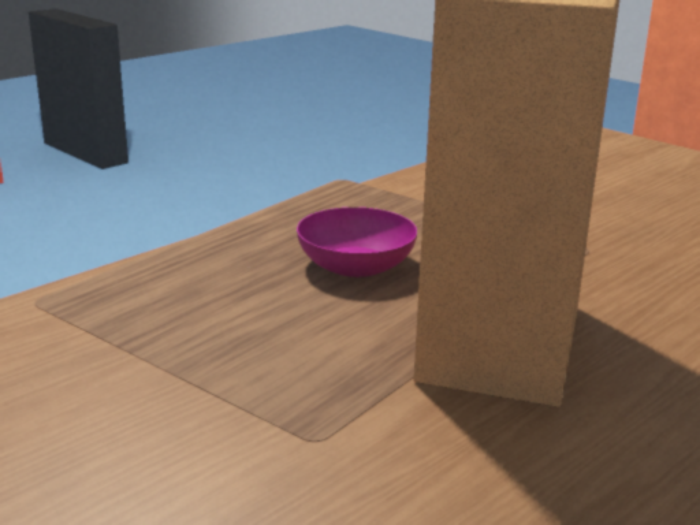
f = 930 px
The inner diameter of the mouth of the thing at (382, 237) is 4.0 inches.
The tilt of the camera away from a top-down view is 66°.
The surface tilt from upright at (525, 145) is 0°.
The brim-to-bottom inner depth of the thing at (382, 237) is 1.2 inches.
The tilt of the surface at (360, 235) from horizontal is 43°.
